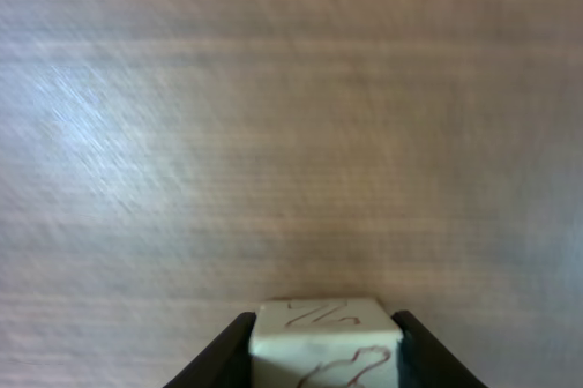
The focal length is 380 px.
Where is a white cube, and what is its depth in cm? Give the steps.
Pixel: (324, 342)
Endpoints: (251, 353), (396, 353)
Size in pixels = 396 - 251 = 145 px
True size ~ 3.0 cm
Distance = focal length * true size / size in pixels = 380 * 3.0 / 145 = 7.9 cm
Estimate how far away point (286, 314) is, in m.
0.091
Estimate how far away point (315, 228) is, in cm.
10.3
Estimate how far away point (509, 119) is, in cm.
10.1
